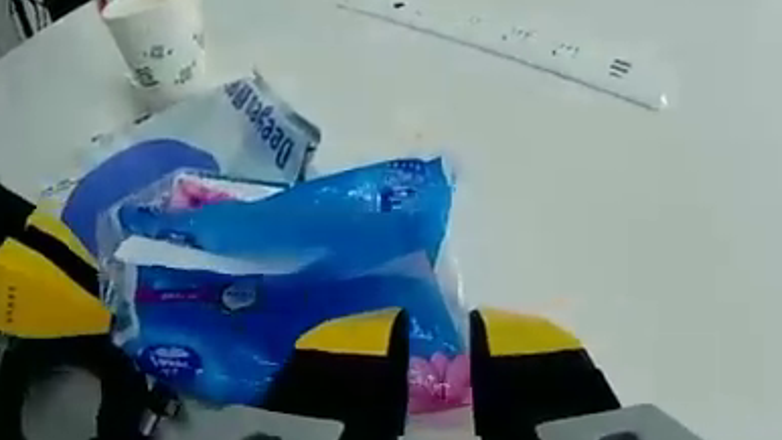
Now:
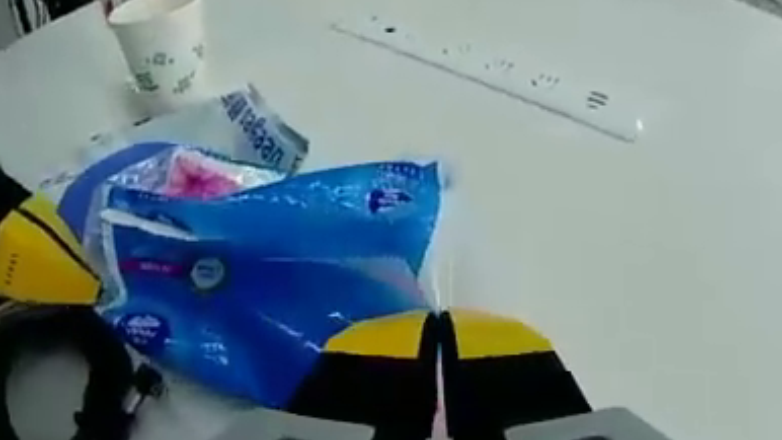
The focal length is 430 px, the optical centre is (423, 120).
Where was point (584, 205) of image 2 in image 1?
[613, 182]
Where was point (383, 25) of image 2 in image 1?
[391, 0]
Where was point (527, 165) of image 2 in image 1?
[551, 140]
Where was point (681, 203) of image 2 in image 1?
[712, 176]
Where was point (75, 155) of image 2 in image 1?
[77, 159]
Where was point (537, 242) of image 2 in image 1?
[567, 223]
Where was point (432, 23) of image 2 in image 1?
out of view
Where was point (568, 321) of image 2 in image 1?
[604, 308]
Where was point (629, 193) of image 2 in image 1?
[658, 167]
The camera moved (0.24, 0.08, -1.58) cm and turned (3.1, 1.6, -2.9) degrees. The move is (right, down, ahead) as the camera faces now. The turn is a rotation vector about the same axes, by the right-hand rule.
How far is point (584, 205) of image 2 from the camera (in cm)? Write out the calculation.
Same point in image 1: (613, 182)
Lens distortion: too large to triangulate
Depth by eye ≈ 22.9 cm
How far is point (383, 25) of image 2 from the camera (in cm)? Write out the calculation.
Same point in image 1: (391, 0)
Lens distortion: small
With the camera's turn undone = (391, 0) rotated by (-3.1, -1.6, 2.9) degrees = (385, 23)
Disparity in x = 385 − 383 = 2 px, too small to triangulate
Depth by eye ≈ 42.1 cm
